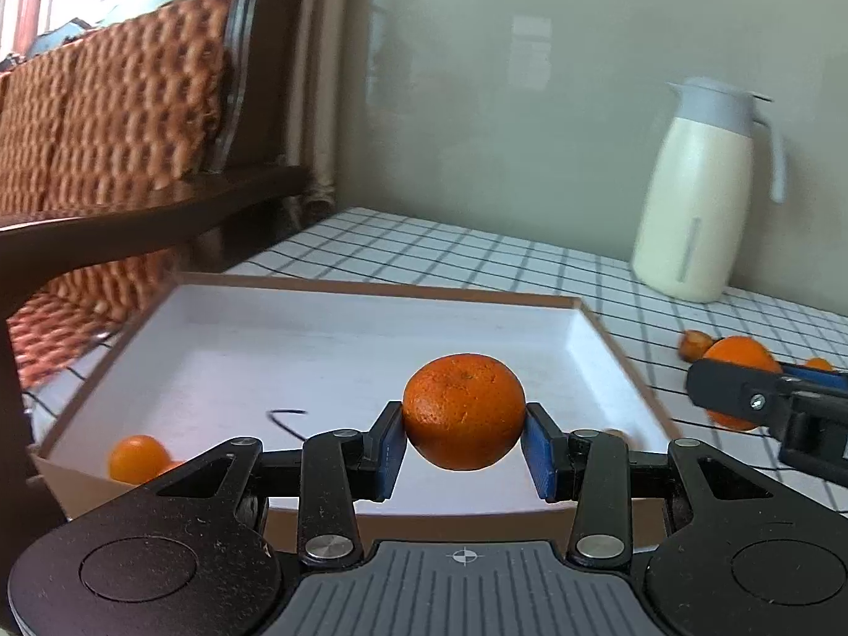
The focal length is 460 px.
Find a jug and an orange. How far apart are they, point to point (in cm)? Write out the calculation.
Jug: at (697, 199), depth ~ 47.4 cm
Orange: at (463, 403), depth ~ 13.0 cm
Offset across the image ~ 30.3 cm
Depth offset = 47.4 - 13.0 = 34.4 cm
Total distance = sqrt(offset across the image**2 + depth offset**2) = sqrt(30.3**2 + 34.4**2) = 45.8 cm
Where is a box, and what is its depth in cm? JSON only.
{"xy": [226, 350], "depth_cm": 30.8}
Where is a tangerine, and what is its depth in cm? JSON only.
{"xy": [137, 459], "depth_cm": 17.4}
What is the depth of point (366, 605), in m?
0.05
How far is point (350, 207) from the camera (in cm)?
74.3
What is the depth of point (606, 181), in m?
0.63
